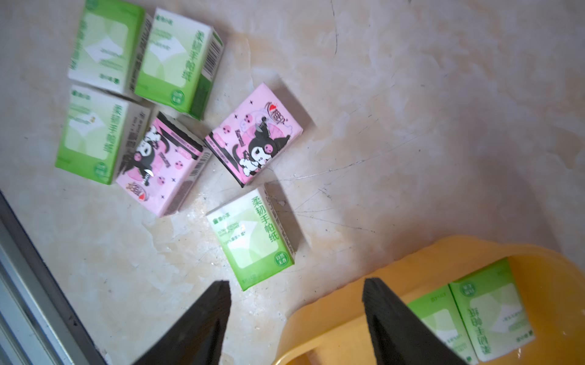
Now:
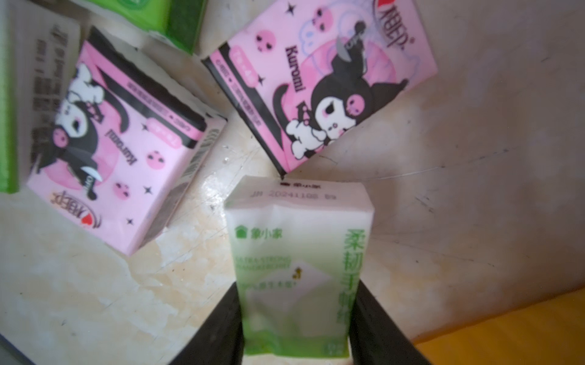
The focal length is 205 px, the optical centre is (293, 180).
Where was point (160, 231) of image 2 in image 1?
[174, 211]
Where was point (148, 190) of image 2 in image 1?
[173, 180]
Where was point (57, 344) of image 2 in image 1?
[97, 299]
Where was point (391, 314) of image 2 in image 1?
[317, 270]
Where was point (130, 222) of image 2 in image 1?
[162, 197]
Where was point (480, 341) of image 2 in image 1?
[366, 278]
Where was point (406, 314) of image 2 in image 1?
[327, 270]
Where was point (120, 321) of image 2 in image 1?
[141, 279]
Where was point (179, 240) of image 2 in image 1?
[184, 219]
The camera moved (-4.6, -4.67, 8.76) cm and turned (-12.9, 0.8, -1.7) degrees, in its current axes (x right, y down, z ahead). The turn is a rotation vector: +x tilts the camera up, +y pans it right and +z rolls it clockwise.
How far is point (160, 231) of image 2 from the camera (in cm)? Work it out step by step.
Match in image 1: (174, 211)
Lens distortion: small
With the camera's turn undone = (174, 211) rotated by (12.9, -0.8, 1.7) degrees = (171, 161)
Disparity in y = 161 - 231 = -70 px
Pixels from centre = 161 - 180 = -19 px
Depth = (focal length * move down - pixels from centre * move ahead) / disparity = (205 * (-4.67) - (-19) * 8.76) / (-70) = (-957.35 - (-166.44)) / (-70) = -790.91 / (-70) = 11.3 cm
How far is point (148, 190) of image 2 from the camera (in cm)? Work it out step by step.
Match in image 1: (173, 180)
Lens distortion: small
With the camera's turn undone = (173, 180) rotated by (12.9, -0.8, 1.7) degrees = (166, 129)
Disparity in y = 129 - 190 = -61 px
Pixels from centre = 129 - 180 = -51 px
Depth = (focal length * move down - pixels from centre * move ahead) / disparity = (205 * (-4.67) - (-51) * 8.76) / (-61) = (-957.35 - (-446.76)) / (-61) = -510.59 / (-61) = 8.4 cm
